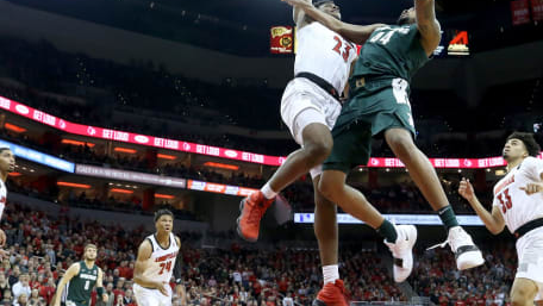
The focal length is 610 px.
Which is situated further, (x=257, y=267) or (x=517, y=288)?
(x=257, y=267)

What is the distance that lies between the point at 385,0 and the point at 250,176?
42.6ft

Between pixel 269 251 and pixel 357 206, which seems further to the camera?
pixel 269 251

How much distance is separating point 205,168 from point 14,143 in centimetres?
1247

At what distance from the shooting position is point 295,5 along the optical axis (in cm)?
462

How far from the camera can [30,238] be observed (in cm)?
2168

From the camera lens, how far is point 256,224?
443 centimetres

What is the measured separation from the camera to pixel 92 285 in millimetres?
10563

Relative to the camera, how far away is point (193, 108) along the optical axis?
3597 cm

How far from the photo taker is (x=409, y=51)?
448 centimetres

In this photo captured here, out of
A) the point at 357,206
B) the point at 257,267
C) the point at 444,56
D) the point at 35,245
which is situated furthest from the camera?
the point at 444,56

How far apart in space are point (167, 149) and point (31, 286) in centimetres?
1810

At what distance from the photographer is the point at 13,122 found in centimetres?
3054

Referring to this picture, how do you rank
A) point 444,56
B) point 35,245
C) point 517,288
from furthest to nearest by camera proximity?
point 444,56 > point 35,245 > point 517,288

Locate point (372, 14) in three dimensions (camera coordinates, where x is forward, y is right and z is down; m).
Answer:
(34.79, 5.81, -7.97)

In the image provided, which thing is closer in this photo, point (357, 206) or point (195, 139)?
point (357, 206)

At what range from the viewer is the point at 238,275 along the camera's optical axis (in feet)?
86.0

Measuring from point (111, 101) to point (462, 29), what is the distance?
66.9 feet

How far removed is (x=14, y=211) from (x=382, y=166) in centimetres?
1904

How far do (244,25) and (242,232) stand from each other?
33.1m

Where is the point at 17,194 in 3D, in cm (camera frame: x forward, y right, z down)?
(2749, -1122, 183)

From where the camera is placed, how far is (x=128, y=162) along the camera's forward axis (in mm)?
31711

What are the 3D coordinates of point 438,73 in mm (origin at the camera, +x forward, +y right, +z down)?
(38954, 10825, -5162)
